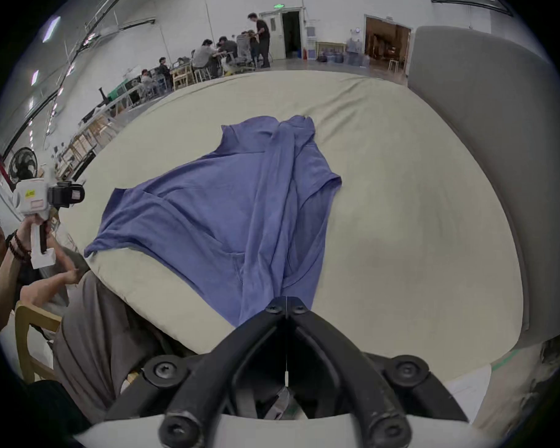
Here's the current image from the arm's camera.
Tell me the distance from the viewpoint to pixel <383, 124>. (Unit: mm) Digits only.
399
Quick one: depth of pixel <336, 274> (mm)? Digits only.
210
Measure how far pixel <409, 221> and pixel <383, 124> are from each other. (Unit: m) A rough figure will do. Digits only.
0.34
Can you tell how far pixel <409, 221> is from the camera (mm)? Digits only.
235
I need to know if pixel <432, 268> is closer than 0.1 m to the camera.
No.
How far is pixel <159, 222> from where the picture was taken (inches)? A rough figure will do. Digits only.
11
